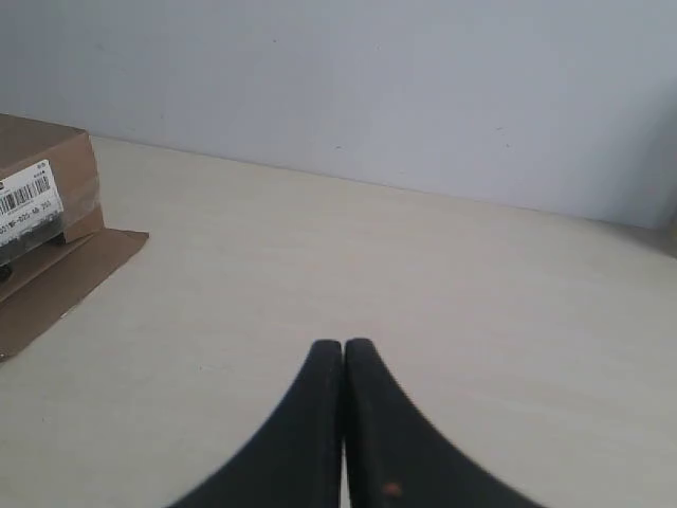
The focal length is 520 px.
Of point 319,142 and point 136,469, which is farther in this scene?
point 319,142

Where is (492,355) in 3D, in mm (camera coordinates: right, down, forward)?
(123, 97, 414)

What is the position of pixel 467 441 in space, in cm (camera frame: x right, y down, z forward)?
(8.4, 13.5, 34.0)

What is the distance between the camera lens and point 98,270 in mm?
455

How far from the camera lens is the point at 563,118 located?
0.579m

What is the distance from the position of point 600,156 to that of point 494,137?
0.118 meters

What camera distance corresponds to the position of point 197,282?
1.505 feet

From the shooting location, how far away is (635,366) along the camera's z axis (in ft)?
1.383

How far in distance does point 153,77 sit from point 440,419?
0.531 m

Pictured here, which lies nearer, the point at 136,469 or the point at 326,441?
the point at 326,441

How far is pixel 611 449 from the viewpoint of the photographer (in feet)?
1.140

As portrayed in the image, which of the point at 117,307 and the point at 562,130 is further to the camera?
the point at 562,130

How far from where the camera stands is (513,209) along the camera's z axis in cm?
65.3

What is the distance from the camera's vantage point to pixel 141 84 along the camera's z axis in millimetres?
663

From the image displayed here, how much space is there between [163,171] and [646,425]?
0.549 metres

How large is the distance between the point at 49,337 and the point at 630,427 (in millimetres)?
421

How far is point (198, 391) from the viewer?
35.4 centimetres

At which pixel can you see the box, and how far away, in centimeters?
[42, 175], 40.2 centimeters
